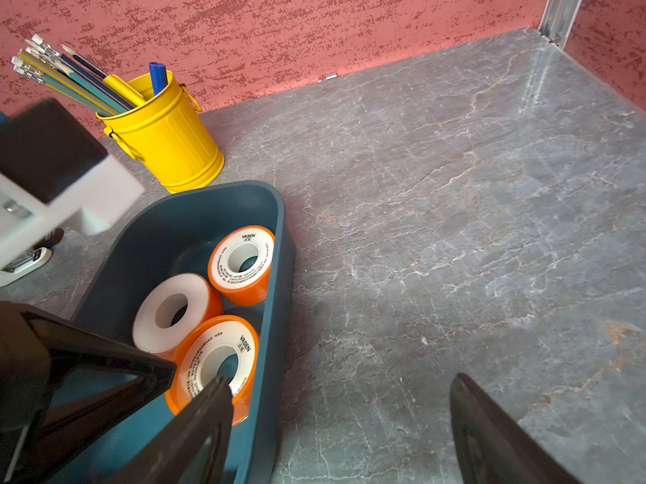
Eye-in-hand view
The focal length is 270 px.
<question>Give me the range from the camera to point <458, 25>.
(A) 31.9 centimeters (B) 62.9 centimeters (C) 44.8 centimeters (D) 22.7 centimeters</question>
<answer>C</answer>
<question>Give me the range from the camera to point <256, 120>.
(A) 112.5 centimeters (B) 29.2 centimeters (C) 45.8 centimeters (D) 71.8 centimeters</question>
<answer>C</answer>
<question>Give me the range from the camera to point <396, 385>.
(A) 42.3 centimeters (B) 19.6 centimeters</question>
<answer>B</answer>
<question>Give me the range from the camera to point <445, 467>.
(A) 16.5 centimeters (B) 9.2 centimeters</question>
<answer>A</answer>
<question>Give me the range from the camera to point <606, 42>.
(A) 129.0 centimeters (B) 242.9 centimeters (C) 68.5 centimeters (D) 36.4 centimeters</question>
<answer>D</answer>
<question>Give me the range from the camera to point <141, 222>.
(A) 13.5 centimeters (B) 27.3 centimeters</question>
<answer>B</answer>
